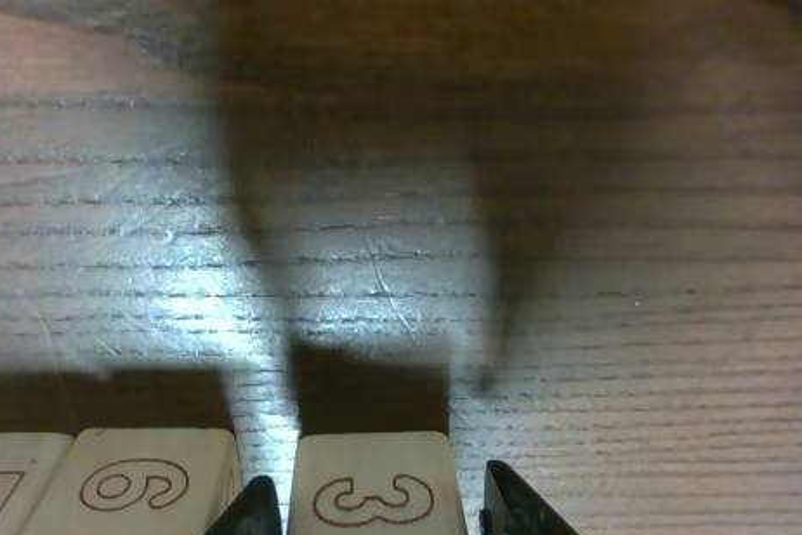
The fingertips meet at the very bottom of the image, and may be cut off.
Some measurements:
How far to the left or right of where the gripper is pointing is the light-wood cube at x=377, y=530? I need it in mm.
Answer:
Something like 2 mm right.
